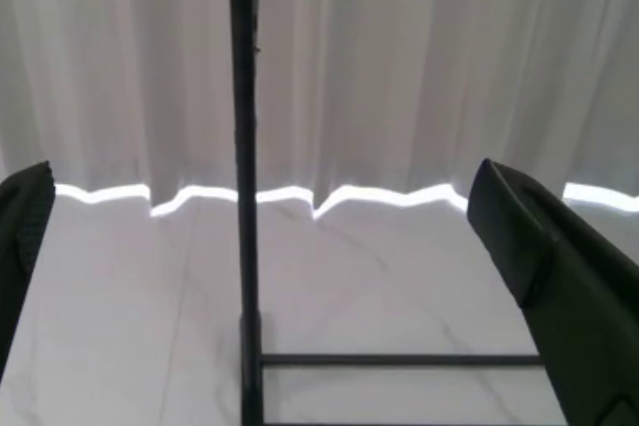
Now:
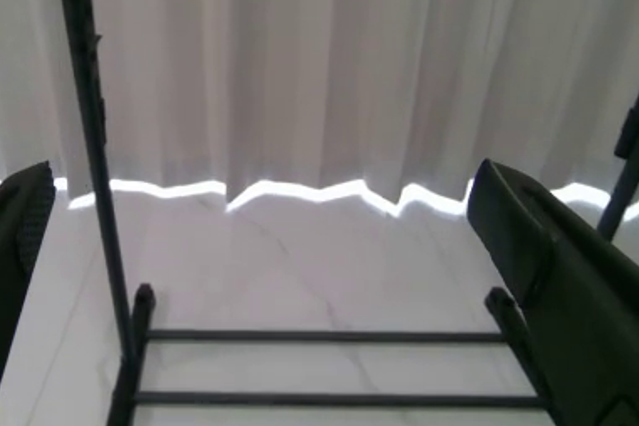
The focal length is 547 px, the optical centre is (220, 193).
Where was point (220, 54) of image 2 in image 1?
[314, 59]
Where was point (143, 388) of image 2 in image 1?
[267, 419]
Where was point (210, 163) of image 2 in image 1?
[292, 168]
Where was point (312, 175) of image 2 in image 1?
[400, 179]
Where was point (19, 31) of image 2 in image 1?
[105, 37]
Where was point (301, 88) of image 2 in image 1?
[396, 93]
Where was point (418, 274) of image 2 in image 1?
hidden
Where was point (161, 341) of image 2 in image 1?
[277, 366]
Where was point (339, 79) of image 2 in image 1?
[438, 84]
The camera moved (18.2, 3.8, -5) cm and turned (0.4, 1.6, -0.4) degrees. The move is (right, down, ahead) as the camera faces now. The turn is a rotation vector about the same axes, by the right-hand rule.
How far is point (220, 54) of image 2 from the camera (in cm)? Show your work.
Match in image 1: (314, 59)
Lens distortion: small
Corrected for the turn = (314, 59) rotated by (-0.4, -1.6, 0.4) degrees = (299, 64)
Parallax in x = 299 - 220 = 79 px
Pixels from centre = 299 - 220 = 79 px
Depth = (focal length * move right - pixels from centre * move ahead) / parallax = (547 * 18.2 - 79 * (-5)) / 79 = (9955.4 - (-395)) / 79 = 10350.4 / 79 = 131.0 cm
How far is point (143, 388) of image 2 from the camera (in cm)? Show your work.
Match in image 1: (267, 419)
Lens distortion: small
Corrected for the turn = (267, 419) rotated by (-0.4, -1.6, 0.4) degrees = (250, 423)
Parallax in x = 250 - 143 = 107 px
Pixels from centre = 250 - 220 = 30 px
Depth = (focal length * move right - pixels from centre * move ahead) / parallax = (547 * 18.2 - 30 * (-5)) / 107 = (9955.4 - (-150)) / 107 = 10105.4 / 107 = 94.4 cm
